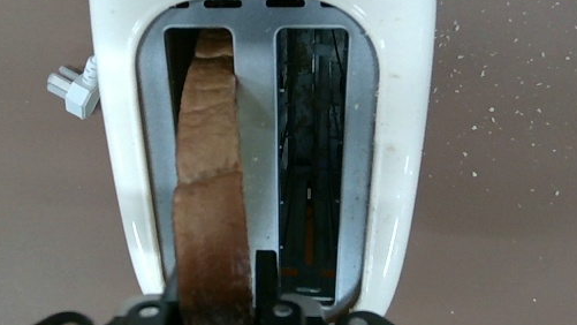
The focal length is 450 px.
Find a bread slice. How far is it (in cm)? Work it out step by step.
Location: (212, 206)
Endpoints: (173, 208), (244, 203)
Size in pixels = sqrt((244 - 173)^2 + (208 - 203)^2) = 71 px
Real size: about 1.9 cm
Distance from the camera = focal length * real size / size in pixels = 450 * 1.9 / 71 = 12.0 cm
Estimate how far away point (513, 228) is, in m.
0.358
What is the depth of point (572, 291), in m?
0.374
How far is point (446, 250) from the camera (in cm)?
37.4
